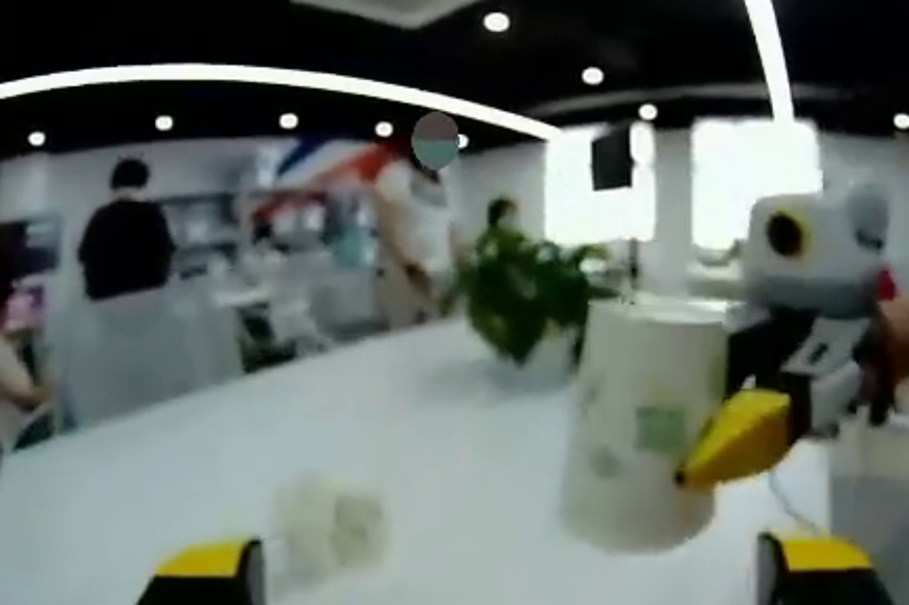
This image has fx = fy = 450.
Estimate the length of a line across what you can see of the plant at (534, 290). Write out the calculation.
True size ≈ 25.0 cm
Opposite edges: (519, 364), (544, 243)
Size in the image = √((544 - 519)² + (364 - 243)²) = 124 px
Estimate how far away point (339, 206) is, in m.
5.082
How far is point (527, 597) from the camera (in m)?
0.363
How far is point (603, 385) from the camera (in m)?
0.150
